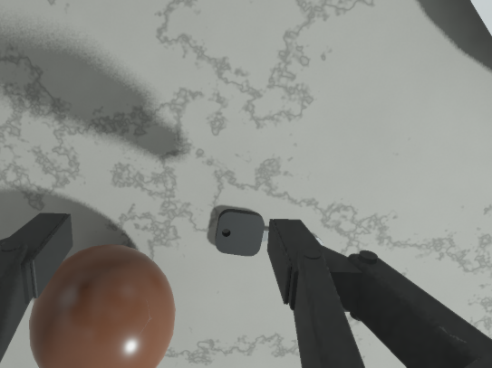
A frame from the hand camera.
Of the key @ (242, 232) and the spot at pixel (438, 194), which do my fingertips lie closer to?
key @ (242, 232)
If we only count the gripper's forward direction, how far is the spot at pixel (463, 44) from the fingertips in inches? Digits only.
1.7
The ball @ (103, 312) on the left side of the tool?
Yep
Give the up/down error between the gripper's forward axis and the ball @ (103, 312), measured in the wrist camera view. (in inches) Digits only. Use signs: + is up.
-1.0
